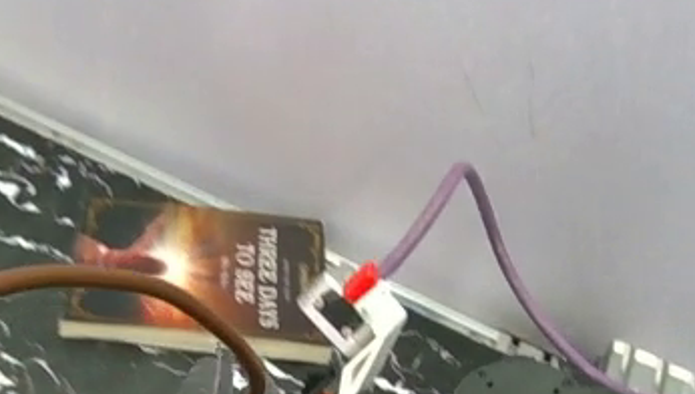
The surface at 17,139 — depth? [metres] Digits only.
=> 0.765
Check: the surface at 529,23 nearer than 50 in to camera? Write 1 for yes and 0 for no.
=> 1
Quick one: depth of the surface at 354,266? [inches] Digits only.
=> 31.0
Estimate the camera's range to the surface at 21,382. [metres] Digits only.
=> 0.604
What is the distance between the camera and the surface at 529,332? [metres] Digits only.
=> 0.767
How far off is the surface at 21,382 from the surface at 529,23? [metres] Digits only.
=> 0.433
